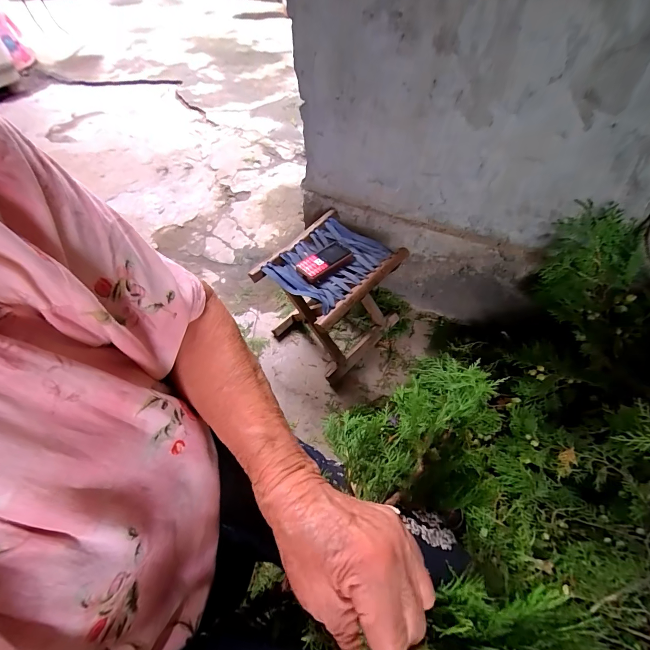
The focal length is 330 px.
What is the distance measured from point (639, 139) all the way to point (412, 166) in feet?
1.138

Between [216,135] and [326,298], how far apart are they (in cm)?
120.5

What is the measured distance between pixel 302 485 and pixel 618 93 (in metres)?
0.666

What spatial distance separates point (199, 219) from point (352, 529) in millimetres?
1158

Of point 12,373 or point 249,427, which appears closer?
point 12,373

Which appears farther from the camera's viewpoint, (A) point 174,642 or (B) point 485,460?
(B) point 485,460

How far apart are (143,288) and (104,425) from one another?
9.6 centimetres

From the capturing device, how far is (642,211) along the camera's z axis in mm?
559

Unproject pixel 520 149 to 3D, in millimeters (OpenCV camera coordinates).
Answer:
(338, -303, 576)

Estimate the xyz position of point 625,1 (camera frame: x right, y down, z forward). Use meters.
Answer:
(0.384, -0.414, 0.427)

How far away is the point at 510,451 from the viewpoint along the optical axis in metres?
0.643

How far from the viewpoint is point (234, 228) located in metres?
1.131

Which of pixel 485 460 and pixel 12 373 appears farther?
pixel 485 460

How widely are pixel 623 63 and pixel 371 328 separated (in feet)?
2.028

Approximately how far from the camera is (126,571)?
21.6 cm

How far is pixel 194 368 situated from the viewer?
0.273 metres

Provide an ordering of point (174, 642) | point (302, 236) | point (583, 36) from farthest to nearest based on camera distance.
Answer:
point (302, 236), point (583, 36), point (174, 642)

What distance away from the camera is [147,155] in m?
1.384

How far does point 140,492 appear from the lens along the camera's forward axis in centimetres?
23.6

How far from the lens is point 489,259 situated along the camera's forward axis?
726 mm

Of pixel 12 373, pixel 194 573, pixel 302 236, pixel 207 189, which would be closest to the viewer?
pixel 12 373

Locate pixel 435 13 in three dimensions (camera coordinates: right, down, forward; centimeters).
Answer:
(16.4, -46.2, 49.5)

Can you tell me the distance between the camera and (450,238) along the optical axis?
73.3 cm
